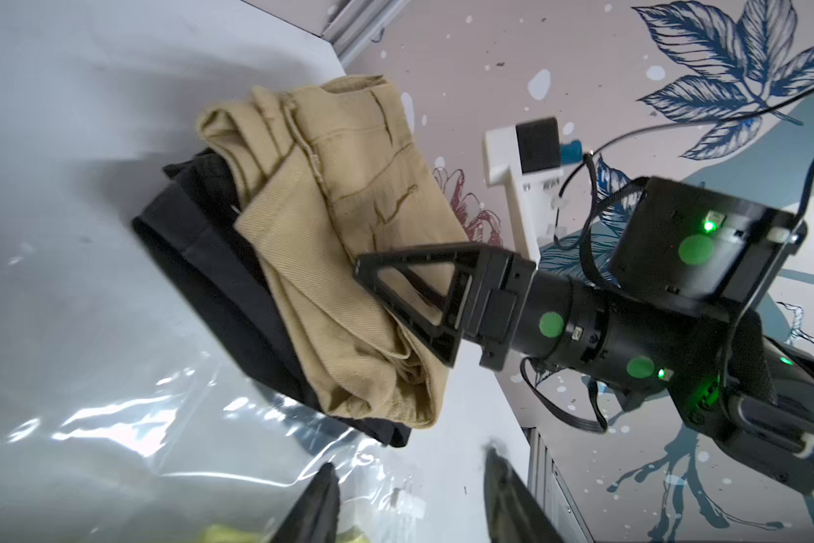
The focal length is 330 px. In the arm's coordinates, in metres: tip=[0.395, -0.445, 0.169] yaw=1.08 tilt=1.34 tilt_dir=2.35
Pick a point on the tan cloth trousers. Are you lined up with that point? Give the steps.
Tan cloth trousers: at (341, 195)
Going straight down, the gripper lands at: (176, 523)
Error right in the image ≈ -0.007 m (measured parallel to the ground, though from here the point appears right of the landing spot)
Error up in the image ≈ 0.173 m
Image right, in the arm's axes = (cos(yaw), sin(yaw)) = (cos(1.08), sin(1.08)) = (0.471, 0.882)
Image up, in the arm's axes = (-sin(yaw), cos(yaw)) = (-0.882, 0.471)
Move = error right * image right + error up * image up = -0.007 * (0.471, 0.882) + 0.173 * (-0.882, 0.471) = (-0.156, 0.075) m
Target = tip + move = (0.395, -0.445) + (-0.156, 0.075) = (0.239, -0.370) m
Distance to move = sqrt((-0.156)^2 + 0.075^2) = 0.173 m
Lined up (within 0.02 m)? 0.173 >= 0.02, so no
